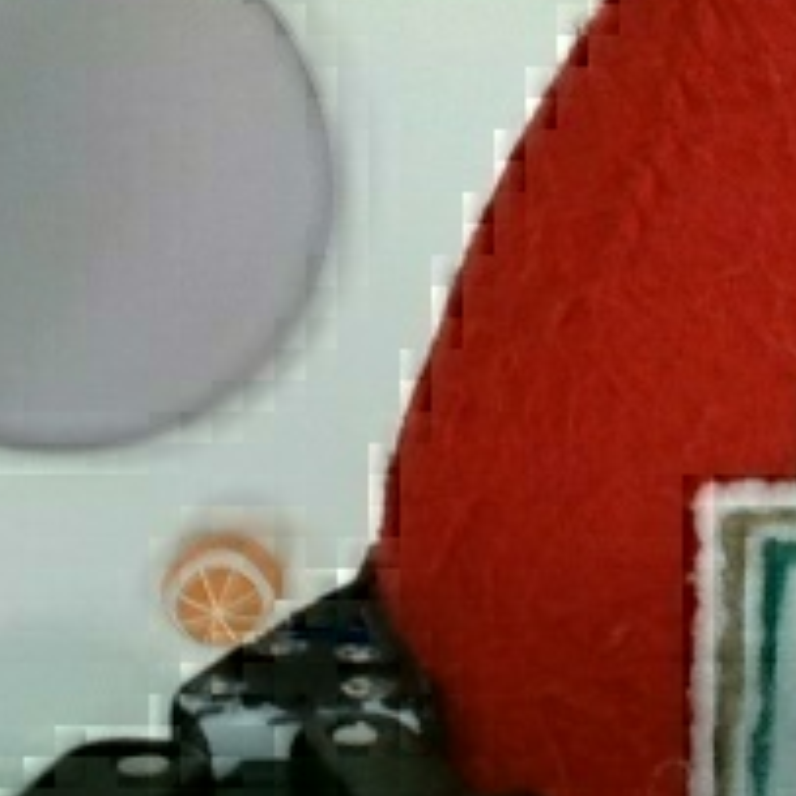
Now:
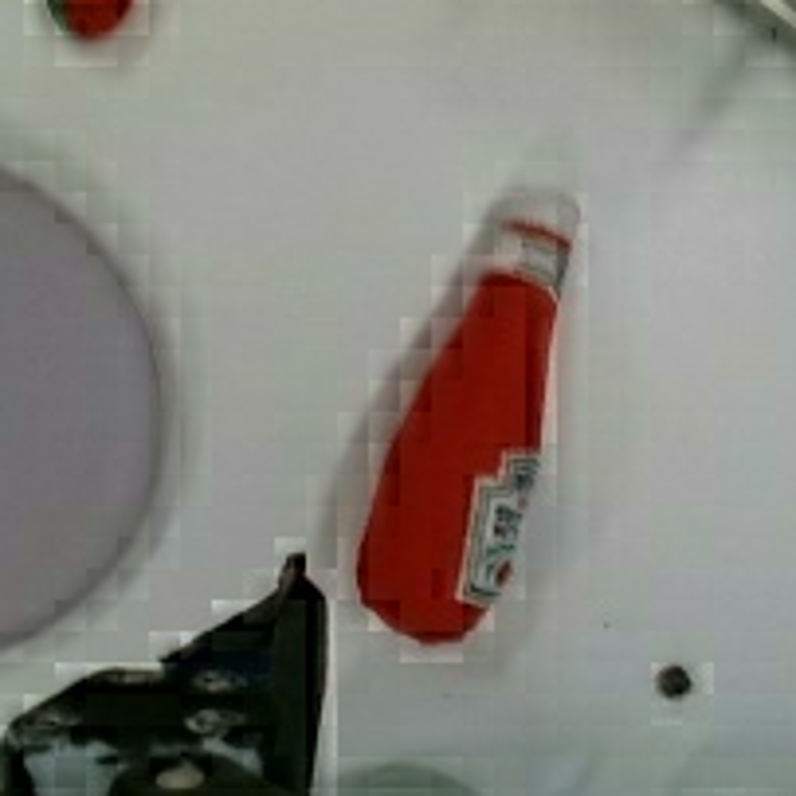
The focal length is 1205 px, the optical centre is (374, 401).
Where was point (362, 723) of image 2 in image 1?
out of view
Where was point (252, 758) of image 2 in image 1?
on the gripper
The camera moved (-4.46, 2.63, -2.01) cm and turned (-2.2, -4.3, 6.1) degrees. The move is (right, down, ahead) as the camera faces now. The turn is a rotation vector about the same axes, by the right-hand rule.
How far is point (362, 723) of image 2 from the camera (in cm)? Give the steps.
In image 1: out of view, so can't triangulate
Depth ~ 55.4 cm
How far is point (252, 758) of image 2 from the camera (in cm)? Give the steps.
In image 1: it moves with the camera, so can't triangulate
Depth ~ 10.8 cm
